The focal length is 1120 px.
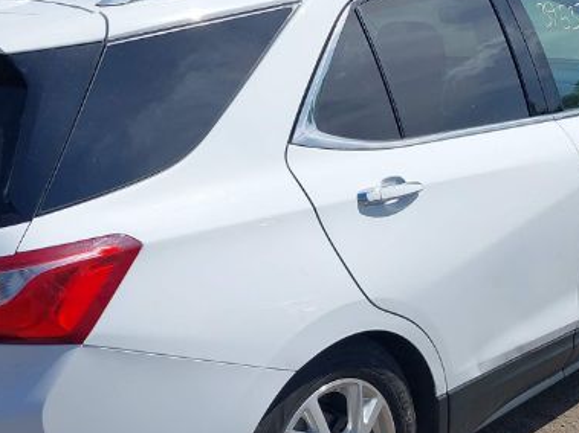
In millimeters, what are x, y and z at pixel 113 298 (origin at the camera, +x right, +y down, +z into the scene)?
(-407, 189, 2574)

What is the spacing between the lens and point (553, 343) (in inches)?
156

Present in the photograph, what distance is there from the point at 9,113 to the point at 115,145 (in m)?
0.26

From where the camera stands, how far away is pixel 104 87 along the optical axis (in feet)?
9.08

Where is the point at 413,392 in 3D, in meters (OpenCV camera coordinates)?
(0.39, 0.56, 3.51)

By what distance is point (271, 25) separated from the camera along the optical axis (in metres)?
3.18

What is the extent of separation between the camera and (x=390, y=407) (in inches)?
132

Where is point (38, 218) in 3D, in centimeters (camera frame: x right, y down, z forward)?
(-57, 1, 256)

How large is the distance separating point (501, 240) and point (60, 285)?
1.65 metres

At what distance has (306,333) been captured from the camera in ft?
9.62

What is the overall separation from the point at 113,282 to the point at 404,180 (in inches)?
42.5

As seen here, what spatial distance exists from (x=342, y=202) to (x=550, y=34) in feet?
4.91

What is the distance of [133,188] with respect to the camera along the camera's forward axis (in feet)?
8.89

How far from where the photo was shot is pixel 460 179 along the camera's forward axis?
11.5 feet

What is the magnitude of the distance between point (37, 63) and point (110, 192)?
14.2 inches

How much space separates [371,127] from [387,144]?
0.07 metres

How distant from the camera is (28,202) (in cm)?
257

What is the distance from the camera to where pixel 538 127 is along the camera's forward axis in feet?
12.9
